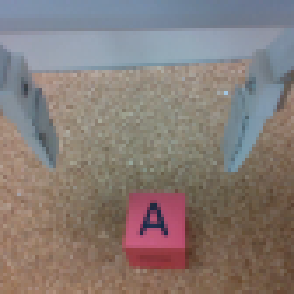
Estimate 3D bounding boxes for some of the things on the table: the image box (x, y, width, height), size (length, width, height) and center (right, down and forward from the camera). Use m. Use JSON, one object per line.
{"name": "red cube block", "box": [122, 192, 64, 78], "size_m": [0.034, 0.034, 0.035], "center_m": [0.006, 0.052, 0.223]}

